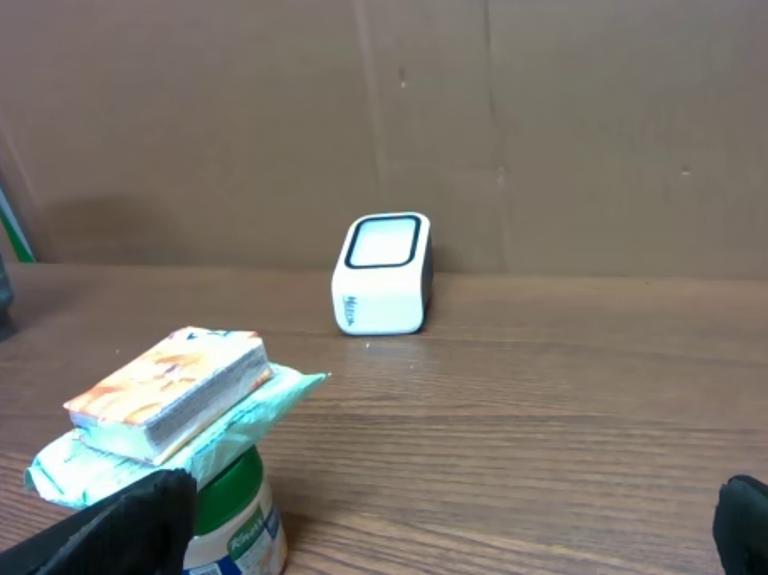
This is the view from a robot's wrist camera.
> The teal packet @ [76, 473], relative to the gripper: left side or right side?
Looks like left.
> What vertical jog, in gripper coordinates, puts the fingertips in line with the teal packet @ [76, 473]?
Go 9.3 cm down.
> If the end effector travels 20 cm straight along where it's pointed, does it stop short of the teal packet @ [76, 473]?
Nope.
